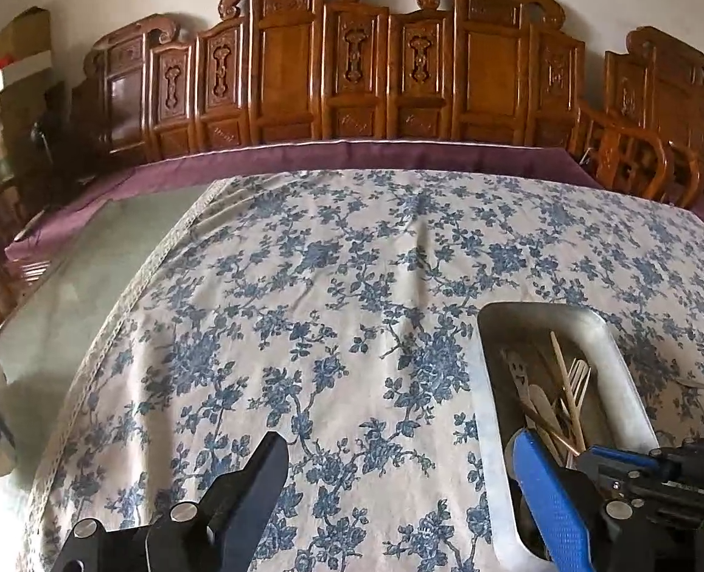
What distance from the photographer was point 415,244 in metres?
0.462

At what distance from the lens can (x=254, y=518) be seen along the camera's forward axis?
0.265ft

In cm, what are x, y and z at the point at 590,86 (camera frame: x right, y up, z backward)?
(85.3, 80.8, -106.3)

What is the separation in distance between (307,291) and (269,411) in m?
0.151

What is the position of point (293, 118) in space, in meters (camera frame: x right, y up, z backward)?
(-0.220, 0.600, -1.235)

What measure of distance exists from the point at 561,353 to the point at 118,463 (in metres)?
0.400

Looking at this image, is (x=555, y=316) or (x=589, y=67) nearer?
(x=555, y=316)

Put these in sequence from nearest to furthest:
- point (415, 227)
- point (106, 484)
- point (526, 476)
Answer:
point (526, 476) < point (106, 484) < point (415, 227)

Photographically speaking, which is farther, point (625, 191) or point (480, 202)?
point (625, 191)

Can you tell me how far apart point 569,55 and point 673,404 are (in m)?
1.305

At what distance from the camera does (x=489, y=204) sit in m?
0.557

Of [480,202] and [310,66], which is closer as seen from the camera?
[480,202]

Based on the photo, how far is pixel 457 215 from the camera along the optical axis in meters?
0.528

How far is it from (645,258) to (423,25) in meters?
1.070

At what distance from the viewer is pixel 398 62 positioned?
1116 mm

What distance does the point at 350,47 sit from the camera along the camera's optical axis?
1111 mm

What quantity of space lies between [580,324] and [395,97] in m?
1.116

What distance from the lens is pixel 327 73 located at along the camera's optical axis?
1.156m

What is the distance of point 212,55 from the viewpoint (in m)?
1.152

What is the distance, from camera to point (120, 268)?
489 millimetres

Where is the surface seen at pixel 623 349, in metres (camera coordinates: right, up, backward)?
(0.280, -0.058, -0.309)

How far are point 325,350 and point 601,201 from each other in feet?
1.974

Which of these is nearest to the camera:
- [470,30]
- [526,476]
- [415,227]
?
[526,476]
